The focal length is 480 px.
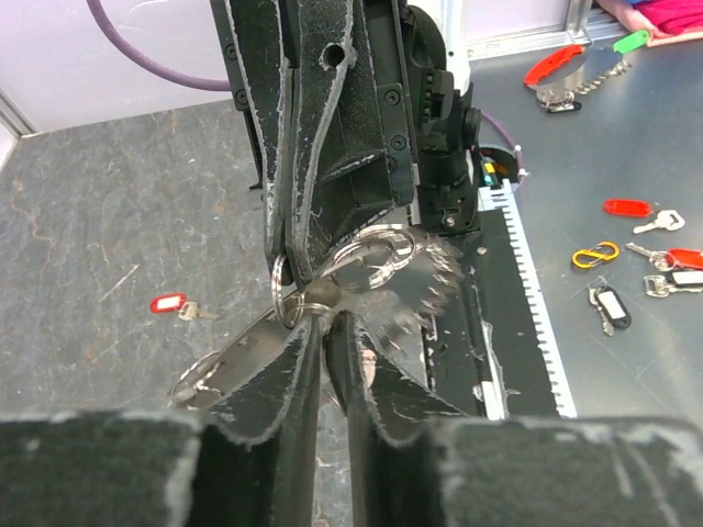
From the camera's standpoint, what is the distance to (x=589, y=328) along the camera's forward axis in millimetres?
486

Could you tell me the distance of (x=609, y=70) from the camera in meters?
0.702

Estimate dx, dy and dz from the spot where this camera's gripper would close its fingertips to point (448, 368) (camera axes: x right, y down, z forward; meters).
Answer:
(0.105, 0.088, 0.338)

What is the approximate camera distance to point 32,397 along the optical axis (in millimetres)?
543

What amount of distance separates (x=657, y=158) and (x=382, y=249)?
0.586 m

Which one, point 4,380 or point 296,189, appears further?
point 4,380

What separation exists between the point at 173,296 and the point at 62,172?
0.383 m

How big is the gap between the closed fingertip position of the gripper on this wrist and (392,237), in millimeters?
37

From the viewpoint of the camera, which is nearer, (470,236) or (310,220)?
(310,220)

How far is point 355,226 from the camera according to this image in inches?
7.19

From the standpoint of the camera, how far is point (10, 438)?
32mm

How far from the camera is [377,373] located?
0.343ft

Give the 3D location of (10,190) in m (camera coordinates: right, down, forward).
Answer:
(-0.582, -0.125, 0.785)

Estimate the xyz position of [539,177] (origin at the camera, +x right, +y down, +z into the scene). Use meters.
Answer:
(0.239, -0.110, 0.610)

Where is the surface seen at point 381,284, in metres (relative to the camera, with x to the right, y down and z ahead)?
(0.010, 0.007, 0.156)

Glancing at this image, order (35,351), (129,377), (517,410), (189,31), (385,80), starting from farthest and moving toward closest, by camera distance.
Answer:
(189,31)
(35,351)
(129,377)
(517,410)
(385,80)

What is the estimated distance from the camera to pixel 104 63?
81.0 cm

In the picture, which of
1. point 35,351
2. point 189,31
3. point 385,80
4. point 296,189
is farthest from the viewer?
point 189,31

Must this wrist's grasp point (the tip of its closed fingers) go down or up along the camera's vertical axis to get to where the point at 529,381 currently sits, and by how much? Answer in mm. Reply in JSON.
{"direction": "down", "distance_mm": 96}

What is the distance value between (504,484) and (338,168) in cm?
15.4

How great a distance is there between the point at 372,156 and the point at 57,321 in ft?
1.909

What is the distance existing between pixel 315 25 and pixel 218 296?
46.4 cm

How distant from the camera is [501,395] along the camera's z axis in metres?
0.461

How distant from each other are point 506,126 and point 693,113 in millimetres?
234

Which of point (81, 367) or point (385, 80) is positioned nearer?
point (385, 80)

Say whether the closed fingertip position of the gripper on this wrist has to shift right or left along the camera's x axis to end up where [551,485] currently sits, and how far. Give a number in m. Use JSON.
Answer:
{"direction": "right", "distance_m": 0.020}

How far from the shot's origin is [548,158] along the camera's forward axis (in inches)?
24.65
